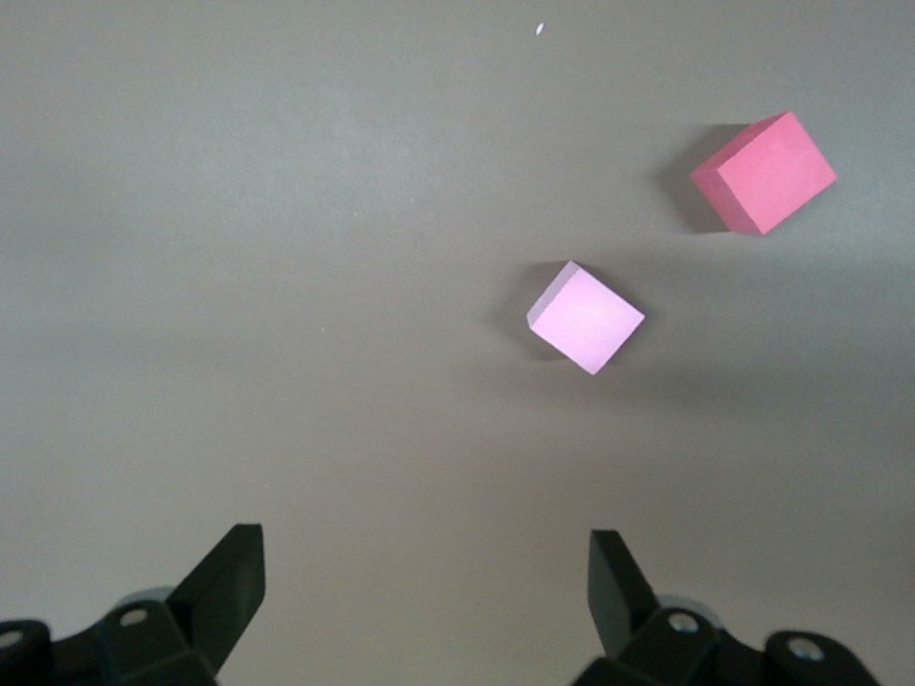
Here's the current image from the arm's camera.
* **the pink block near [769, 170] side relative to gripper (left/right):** right
